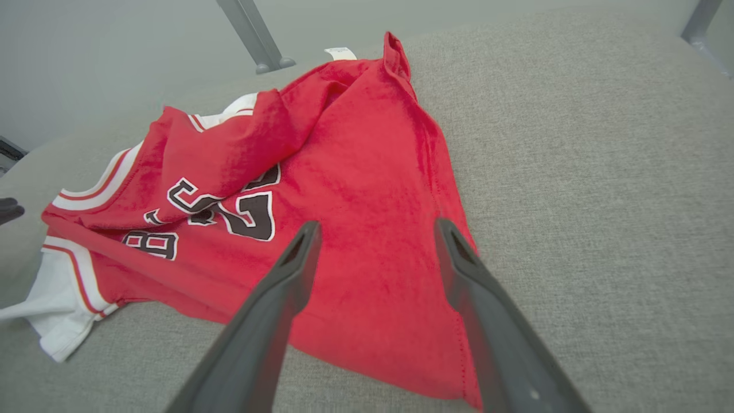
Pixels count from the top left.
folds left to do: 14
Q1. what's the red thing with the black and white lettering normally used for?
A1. wearing on your upper body

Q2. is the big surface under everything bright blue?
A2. no, it's grey

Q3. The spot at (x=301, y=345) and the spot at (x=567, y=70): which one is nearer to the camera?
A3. the spot at (x=301, y=345)

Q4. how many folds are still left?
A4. there are 14 folds left to do.

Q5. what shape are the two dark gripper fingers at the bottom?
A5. they're long and narrow, tapering toward rounded tips.

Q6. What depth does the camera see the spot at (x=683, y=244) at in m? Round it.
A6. 0.15 metres

